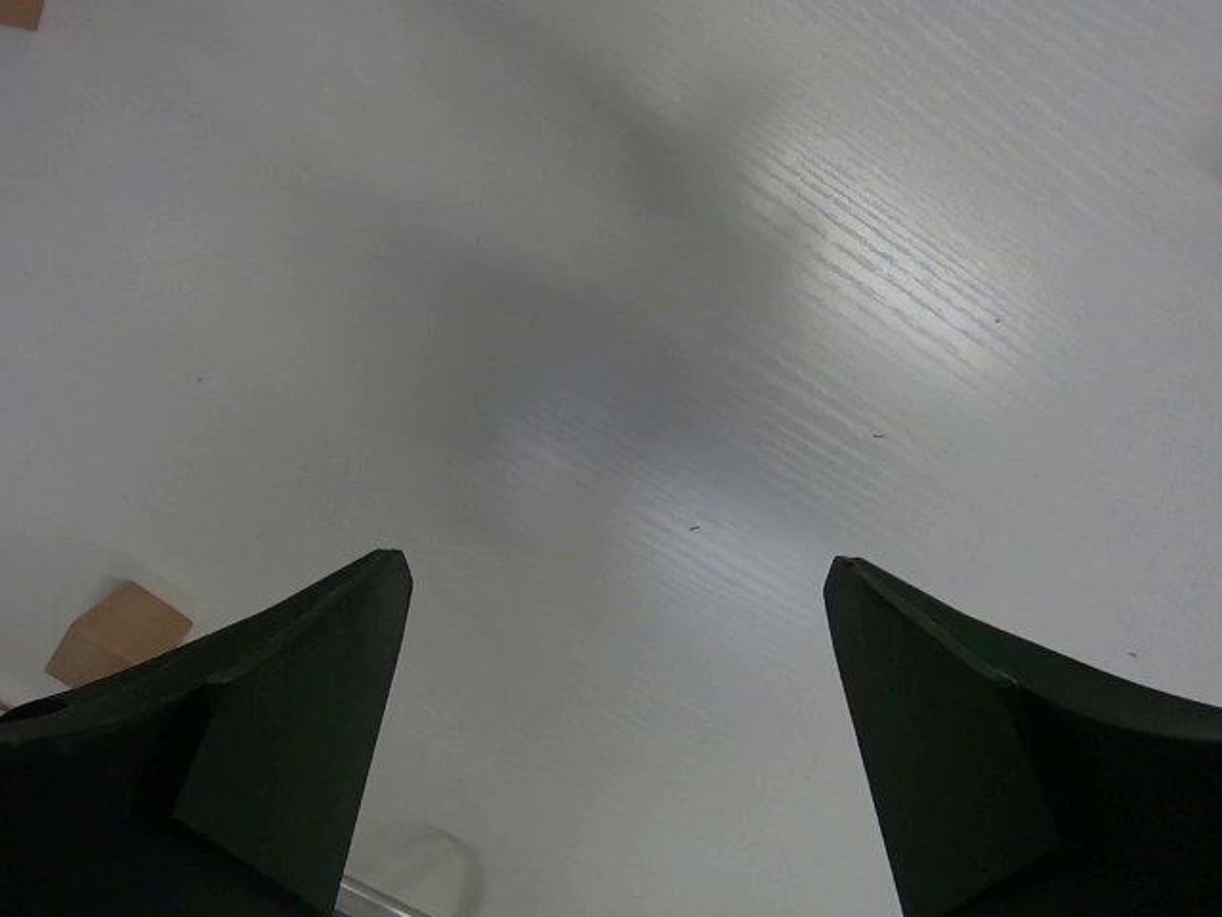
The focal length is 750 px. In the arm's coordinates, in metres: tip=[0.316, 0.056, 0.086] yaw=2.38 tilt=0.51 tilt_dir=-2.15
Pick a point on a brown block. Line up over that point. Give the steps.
Brown block: at (128, 629)
Going straight down, the gripper lands at: (645, 427)
Error right in the picture ≈ -0.189 m
Error up in the picture ≈ -0.078 m
Picture right, in the arm's axes = (cos(yaw), sin(yaw)) = (cos(2.38), sin(2.38)) = (-0.724, 0.690)
Picture up, in the arm's axes = (-sin(yaw), cos(yaw)) = (-0.690, -0.724)
Move = error right × picture right + error up × picture up = -0.189 × (-0.724, 0.690) + (-0.078) × (-0.690, -0.724) = (0.191, -0.074) m
Goal = tip + move = (0.316, 0.056) + (0.191, -0.074) = (0.507, -0.018) m
Distance to move = √(0.191² + (-0.074)²) = 0.205 m
Lined up before moving (within 0.02 m)? 0.205 ≥ 0.02, so no
